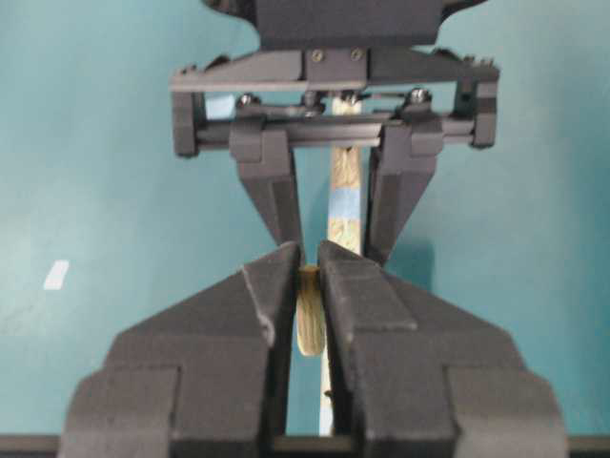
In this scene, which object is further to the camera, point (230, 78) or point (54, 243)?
point (54, 243)

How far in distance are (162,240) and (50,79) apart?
185 mm

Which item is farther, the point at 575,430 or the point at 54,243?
the point at 54,243

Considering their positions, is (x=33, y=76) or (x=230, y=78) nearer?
(x=230, y=78)

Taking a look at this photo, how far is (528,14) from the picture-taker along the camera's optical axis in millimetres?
461

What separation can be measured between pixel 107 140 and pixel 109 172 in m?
0.029

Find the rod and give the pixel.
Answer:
(309, 322)

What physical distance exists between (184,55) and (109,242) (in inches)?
6.45

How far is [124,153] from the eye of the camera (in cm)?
45.3

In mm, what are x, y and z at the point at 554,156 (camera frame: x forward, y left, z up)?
(401, -164, 53)

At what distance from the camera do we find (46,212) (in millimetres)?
437

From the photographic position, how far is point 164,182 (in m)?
0.435

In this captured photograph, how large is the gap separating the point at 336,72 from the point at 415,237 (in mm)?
147

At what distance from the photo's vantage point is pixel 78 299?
39.5 centimetres

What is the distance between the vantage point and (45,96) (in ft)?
1.589

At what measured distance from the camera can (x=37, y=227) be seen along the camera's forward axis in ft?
1.414

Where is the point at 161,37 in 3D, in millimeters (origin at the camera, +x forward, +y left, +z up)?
(495, 112, 160)

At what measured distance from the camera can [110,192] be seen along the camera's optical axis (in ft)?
1.436
